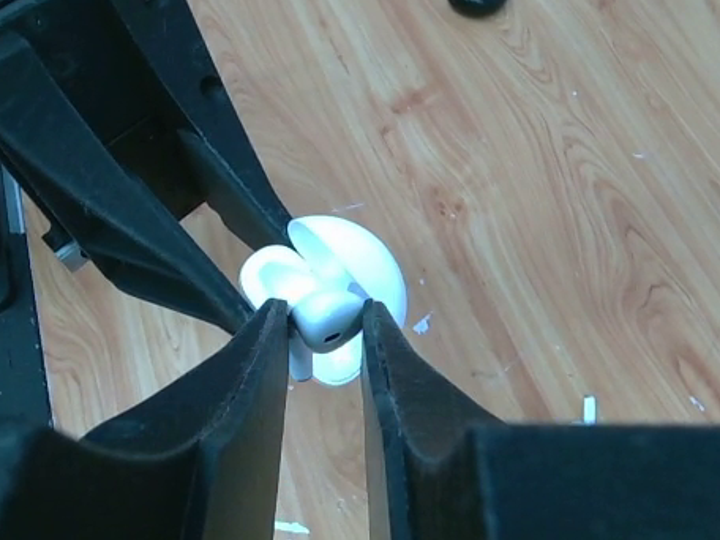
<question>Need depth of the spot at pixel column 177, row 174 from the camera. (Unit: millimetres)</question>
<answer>I'd estimate 230 millimetres.</answer>
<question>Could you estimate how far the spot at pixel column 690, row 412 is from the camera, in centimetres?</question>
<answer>Its depth is about 34.9 centimetres.</answer>
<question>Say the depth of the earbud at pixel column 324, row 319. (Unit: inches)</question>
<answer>Close to 5.4 inches.</answer>
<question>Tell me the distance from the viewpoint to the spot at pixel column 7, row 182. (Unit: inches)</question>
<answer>Depth: 16.8 inches.</answer>
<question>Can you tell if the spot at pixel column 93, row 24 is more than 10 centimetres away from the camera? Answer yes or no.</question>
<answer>yes</answer>
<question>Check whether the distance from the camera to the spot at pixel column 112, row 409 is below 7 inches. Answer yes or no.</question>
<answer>no</answer>
